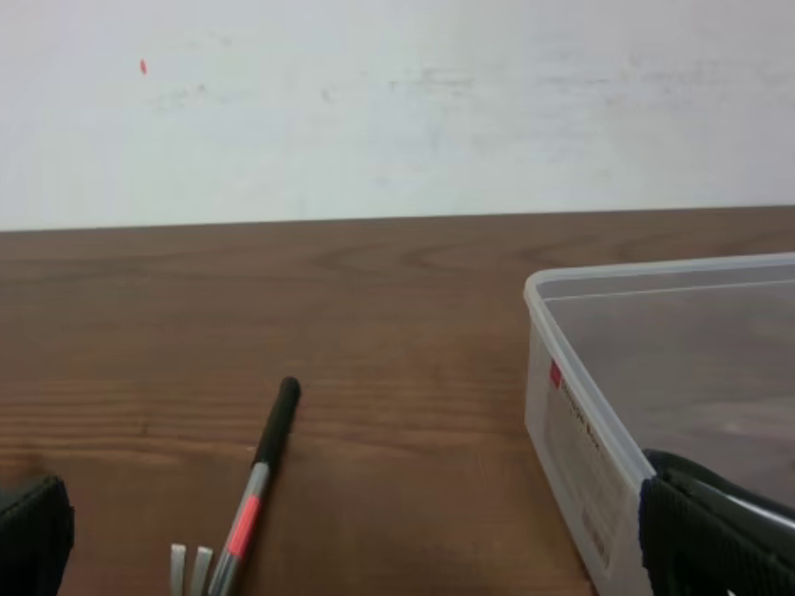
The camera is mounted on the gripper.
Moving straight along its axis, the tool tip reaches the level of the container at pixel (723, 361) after 23.6 cm.
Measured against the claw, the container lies right.
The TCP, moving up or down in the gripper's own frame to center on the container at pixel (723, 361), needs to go 11.8 cm down.
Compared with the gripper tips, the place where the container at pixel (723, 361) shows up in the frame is higher.
